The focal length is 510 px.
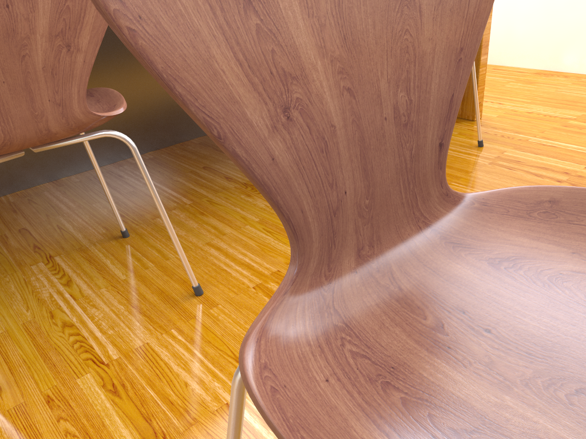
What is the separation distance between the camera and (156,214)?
141 cm

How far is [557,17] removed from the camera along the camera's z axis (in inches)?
97.3

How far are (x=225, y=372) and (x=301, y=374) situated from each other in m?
0.58

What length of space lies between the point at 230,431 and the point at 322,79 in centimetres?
28

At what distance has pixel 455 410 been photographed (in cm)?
29

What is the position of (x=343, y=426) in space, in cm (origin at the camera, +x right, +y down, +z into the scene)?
(3, 11, 27)

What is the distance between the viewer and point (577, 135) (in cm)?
173

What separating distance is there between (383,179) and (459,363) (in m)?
0.15

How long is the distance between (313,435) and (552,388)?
0.50 ft

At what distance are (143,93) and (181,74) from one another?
164 cm

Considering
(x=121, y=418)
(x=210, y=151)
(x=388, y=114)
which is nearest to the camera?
(x=388, y=114)

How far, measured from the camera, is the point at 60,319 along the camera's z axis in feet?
3.32

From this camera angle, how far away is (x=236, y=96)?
0.31 m

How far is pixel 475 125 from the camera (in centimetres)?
190

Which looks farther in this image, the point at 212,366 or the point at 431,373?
the point at 212,366

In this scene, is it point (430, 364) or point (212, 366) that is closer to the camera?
point (430, 364)

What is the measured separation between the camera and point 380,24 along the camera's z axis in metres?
0.38

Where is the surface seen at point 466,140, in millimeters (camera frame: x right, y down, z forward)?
(600, -273, 1758)

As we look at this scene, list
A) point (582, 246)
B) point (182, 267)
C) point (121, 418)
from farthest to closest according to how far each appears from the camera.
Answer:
point (182, 267), point (121, 418), point (582, 246)

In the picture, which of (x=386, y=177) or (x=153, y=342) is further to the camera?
(x=153, y=342)

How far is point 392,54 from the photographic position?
1.30 ft

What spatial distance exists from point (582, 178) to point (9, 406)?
1464mm

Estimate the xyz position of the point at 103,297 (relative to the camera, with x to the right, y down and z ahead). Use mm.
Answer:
(-400, 165, 1070)
